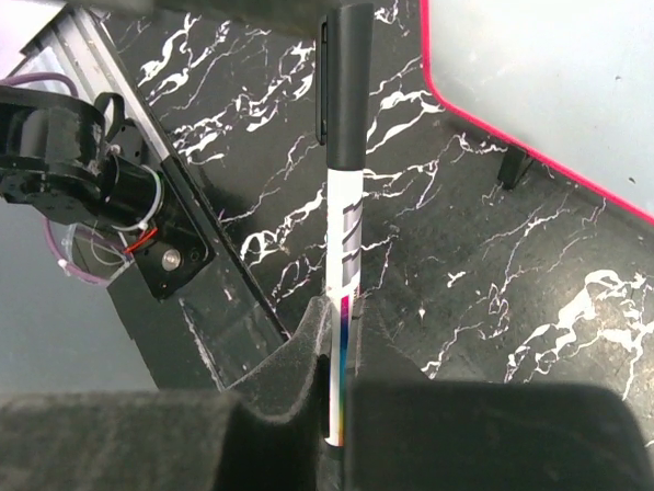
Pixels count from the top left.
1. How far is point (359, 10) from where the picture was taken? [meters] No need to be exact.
The z-distance from the camera to point (359, 10) is 0.12 meters.
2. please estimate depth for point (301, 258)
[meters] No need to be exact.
Point (301, 258) appears at a camera distance of 0.39 meters.
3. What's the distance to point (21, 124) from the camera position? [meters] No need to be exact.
The picture puts point (21, 124) at a depth of 0.35 meters.
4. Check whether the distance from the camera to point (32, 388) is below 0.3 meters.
no
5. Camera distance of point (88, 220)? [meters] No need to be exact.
The camera is separated from point (88, 220) by 0.42 meters.
